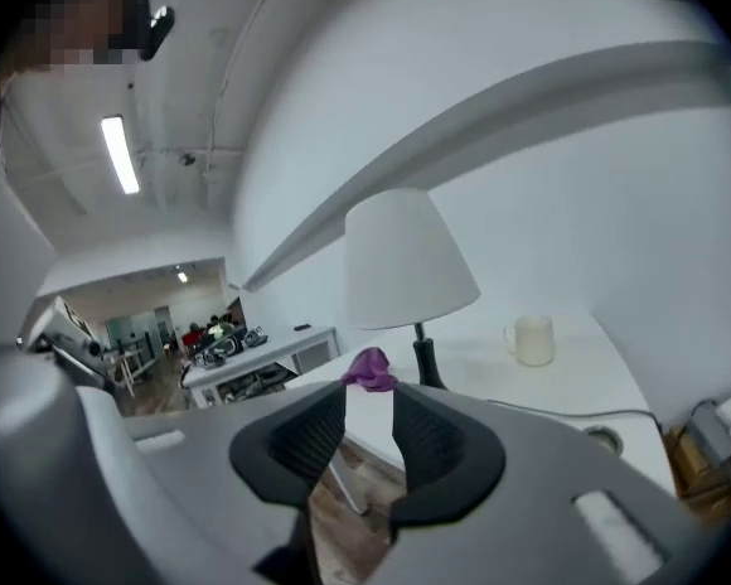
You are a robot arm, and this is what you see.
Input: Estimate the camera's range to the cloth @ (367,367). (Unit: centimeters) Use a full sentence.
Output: The distance between the lens and the cloth @ (367,367) is 45 centimeters.
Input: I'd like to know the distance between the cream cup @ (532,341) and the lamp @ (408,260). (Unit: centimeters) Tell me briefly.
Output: Straight-line distance, the cream cup @ (532,341) to the lamp @ (408,260): 31 centimeters.
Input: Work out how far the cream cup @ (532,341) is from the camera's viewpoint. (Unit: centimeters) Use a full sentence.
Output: Seen from the camera, the cream cup @ (532,341) lies at a depth of 30 centimeters.
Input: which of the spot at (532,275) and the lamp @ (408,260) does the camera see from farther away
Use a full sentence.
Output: Of the spot at (532,275) and the lamp @ (408,260), the camera is farther from the spot at (532,275).
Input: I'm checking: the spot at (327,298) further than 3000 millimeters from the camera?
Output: no
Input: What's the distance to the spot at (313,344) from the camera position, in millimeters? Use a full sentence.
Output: The estimated depth of the spot at (313,344) from the camera is 1264 millimeters.
